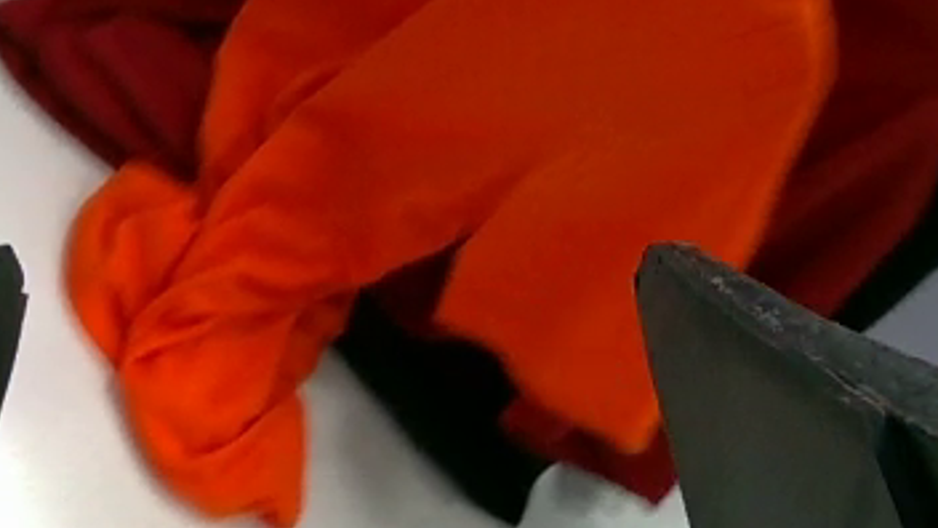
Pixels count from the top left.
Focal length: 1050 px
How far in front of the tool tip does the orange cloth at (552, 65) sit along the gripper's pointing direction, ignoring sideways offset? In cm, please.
27.0 centimetres
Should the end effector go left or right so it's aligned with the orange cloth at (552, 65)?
right
